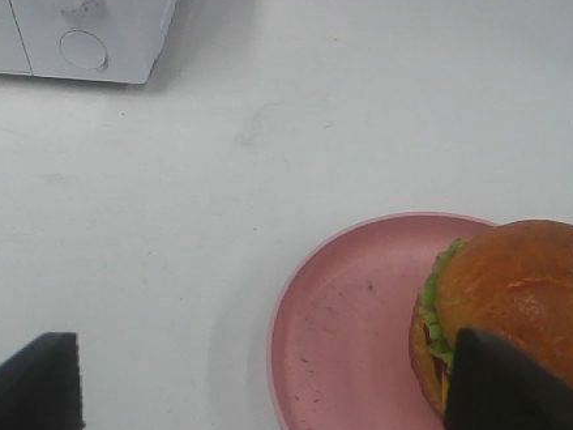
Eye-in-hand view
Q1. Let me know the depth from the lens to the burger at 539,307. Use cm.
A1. 30.7 cm.

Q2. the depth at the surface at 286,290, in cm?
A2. 38.9 cm.

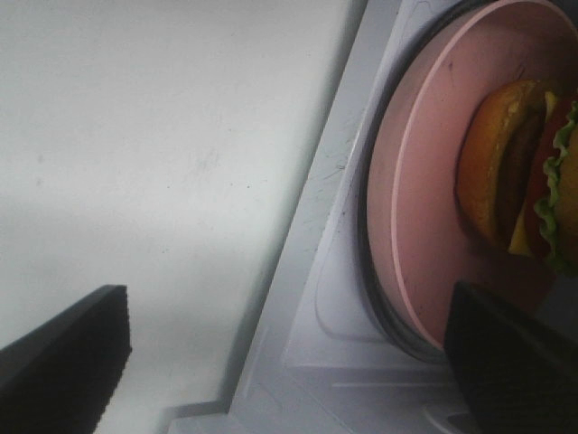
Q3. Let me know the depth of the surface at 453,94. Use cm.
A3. 25.5 cm.

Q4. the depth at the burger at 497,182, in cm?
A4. 24.4 cm.

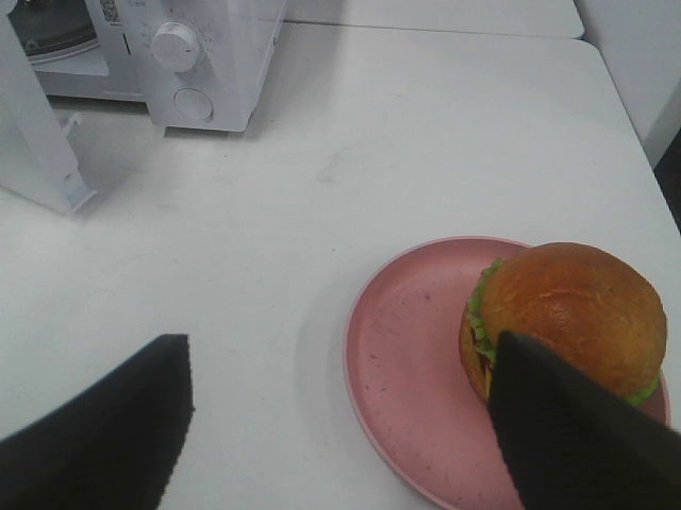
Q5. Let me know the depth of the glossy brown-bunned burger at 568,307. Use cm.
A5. 30.3 cm.

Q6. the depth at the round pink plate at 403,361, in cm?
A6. 38.0 cm.

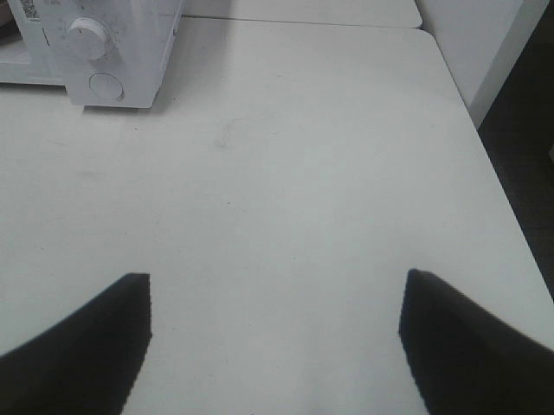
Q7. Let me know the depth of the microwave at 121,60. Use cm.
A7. 46.1 cm.

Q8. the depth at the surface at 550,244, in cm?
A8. 132.0 cm.

